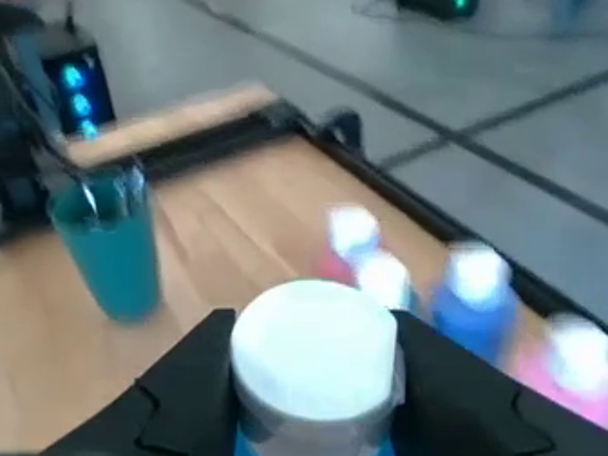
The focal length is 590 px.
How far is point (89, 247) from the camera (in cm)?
48.4
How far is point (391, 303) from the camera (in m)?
0.329
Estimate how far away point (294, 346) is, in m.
0.089
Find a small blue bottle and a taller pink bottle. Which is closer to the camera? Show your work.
Small blue bottle: pixel (473, 301), depth ≈ 33.0 cm
Taller pink bottle: pixel (353, 225), depth ≈ 36.8 cm
Compare the depths: 33.0 < 36.8
Closer to the camera: small blue bottle
